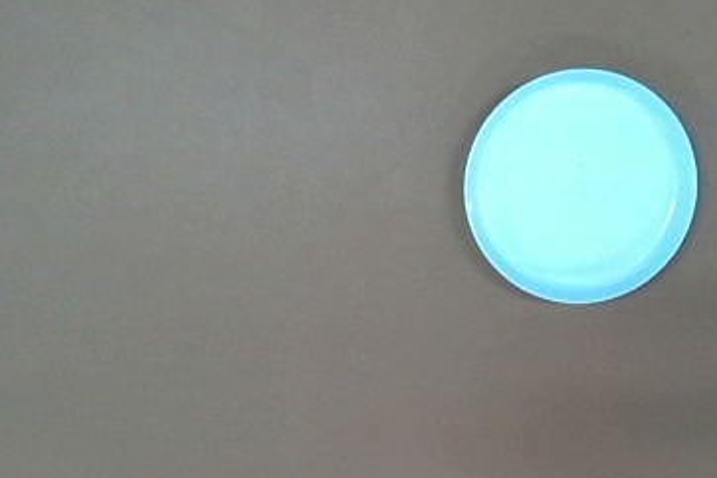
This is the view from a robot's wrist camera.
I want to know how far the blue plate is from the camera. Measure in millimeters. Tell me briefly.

Around 625 millimetres.

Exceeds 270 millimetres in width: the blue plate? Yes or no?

no

